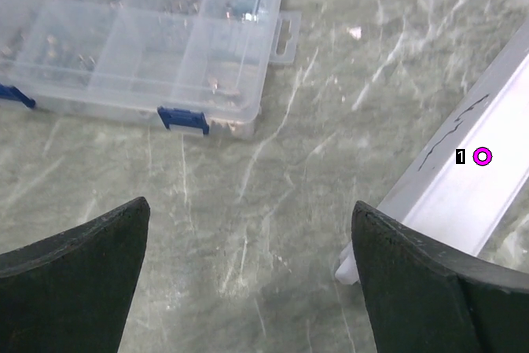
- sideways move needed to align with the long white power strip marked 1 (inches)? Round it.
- 4 inches to the right
